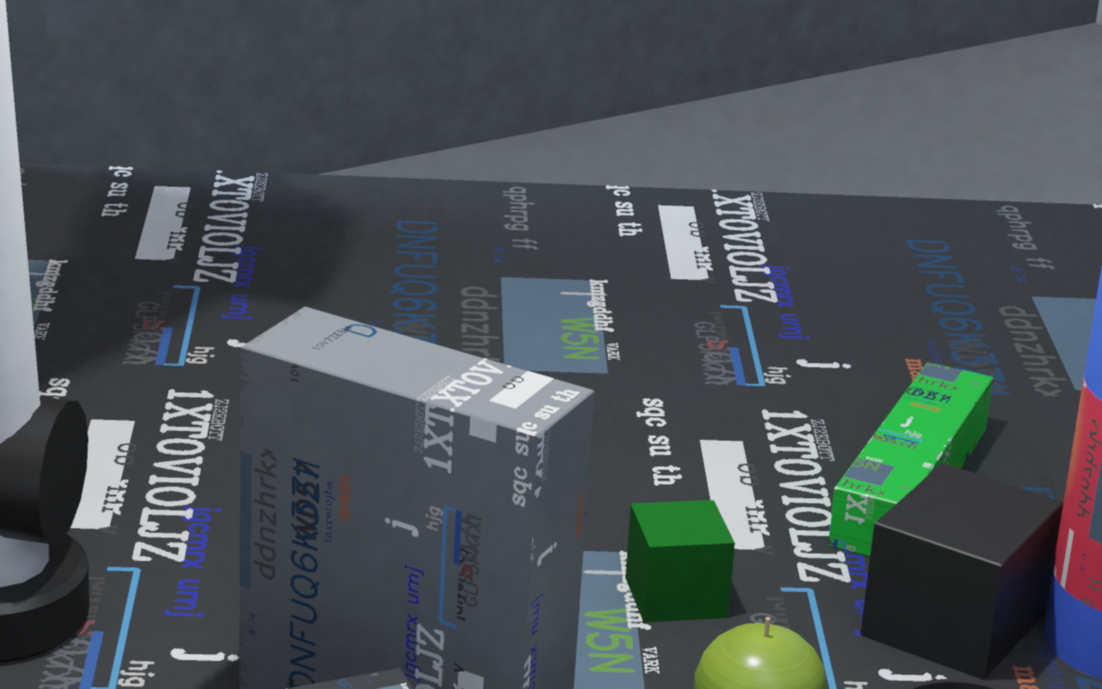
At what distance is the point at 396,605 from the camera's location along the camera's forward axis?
4.137 ft

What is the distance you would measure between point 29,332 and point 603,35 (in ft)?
9.684

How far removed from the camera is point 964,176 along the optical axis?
4.112m

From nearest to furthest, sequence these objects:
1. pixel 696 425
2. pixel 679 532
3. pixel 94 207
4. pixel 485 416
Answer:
pixel 485 416 < pixel 679 532 < pixel 696 425 < pixel 94 207

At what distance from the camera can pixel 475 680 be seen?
1.254 metres

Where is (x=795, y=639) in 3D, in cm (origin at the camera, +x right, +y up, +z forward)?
(12.1, -14.6, 129.9)

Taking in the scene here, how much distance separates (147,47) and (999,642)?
2.536m

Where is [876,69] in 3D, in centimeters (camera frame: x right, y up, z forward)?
(56.6, 47.7, 454.7)

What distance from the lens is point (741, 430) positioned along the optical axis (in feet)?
5.337

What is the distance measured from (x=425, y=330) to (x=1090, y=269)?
1.629 feet

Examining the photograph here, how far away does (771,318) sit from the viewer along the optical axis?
70.00 inches

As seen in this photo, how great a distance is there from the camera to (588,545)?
1488mm

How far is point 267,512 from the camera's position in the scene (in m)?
1.279

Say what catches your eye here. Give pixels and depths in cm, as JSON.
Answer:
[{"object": "box", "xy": [961, 569], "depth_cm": 136.7}]

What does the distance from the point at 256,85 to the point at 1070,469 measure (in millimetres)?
2604

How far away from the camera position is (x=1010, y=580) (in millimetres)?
1373

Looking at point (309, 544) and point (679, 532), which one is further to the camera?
point (679, 532)

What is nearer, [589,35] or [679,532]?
[679,532]
